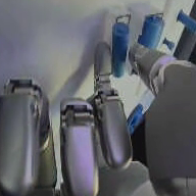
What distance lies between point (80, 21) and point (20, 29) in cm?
4.6

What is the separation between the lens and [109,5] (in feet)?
0.370

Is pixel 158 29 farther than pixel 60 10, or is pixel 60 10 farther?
pixel 158 29

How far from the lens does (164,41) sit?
0.701 feet

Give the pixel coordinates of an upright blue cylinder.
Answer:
[121, 44]

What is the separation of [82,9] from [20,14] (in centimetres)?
4.6

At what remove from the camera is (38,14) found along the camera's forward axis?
8.1 cm

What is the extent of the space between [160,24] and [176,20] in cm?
12.8

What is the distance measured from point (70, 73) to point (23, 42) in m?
0.053

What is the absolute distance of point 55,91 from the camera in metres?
0.129

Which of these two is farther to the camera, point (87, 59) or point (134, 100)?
point (134, 100)

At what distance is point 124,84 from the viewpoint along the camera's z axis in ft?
0.705

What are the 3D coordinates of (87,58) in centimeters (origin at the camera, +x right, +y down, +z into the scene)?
(-1.1, -3.1, 13.4)

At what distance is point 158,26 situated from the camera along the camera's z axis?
12.6 centimetres

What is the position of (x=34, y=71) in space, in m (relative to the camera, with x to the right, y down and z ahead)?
(-0.051, -0.015, 0.103)

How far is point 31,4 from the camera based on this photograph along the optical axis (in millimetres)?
75

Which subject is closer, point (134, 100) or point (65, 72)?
point (65, 72)

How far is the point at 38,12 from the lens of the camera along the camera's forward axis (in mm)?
81
